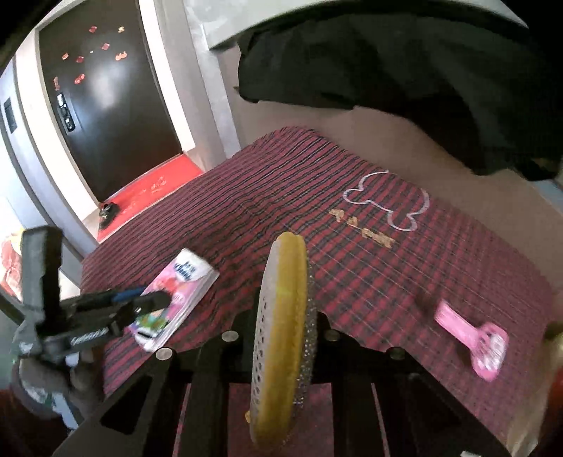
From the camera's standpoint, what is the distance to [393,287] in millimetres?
181

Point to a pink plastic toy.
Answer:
(472, 341)

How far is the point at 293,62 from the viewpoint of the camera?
283 mm

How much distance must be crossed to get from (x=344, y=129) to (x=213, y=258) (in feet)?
1.002

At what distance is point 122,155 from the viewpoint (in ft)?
4.964

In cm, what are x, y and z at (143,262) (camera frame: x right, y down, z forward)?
(-19.4, 3.4, 26.1)

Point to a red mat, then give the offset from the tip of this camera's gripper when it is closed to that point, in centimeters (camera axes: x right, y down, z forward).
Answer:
(151, 190), offset (-105.1, -43.3, 139.1)

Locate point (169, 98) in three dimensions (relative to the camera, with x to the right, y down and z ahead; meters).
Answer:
(-0.980, -1.244, 1.444)

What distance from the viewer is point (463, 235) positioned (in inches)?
7.86

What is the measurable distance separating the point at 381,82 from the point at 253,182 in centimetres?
24.6

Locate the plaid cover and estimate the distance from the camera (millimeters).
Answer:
[316,196], 290 millimeters

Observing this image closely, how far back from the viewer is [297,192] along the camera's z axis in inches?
11.94

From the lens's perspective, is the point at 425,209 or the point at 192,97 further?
the point at 192,97

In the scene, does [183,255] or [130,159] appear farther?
[130,159]

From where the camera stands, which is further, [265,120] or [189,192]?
[265,120]

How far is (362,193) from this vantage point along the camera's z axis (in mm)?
280

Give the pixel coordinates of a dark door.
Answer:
[105,105]

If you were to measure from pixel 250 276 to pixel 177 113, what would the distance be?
6.563 feet

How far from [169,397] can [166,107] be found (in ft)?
7.135

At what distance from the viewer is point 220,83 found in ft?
1.838

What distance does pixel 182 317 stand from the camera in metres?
0.185
